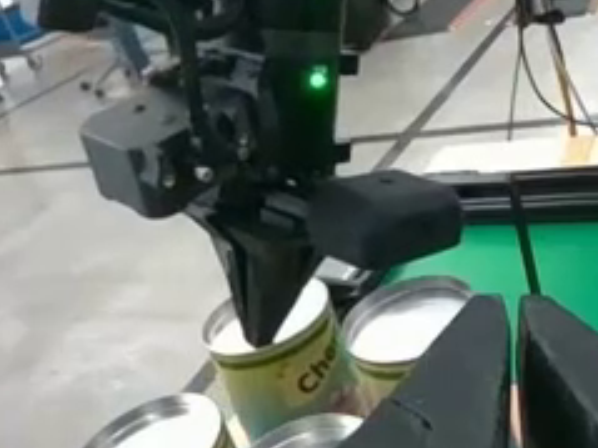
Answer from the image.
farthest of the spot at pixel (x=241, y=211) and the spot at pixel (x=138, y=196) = spot at pixel (x=241, y=211)
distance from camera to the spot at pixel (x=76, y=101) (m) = 5.37
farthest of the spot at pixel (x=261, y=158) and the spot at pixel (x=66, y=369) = spot at pixel (x=66, y=369)
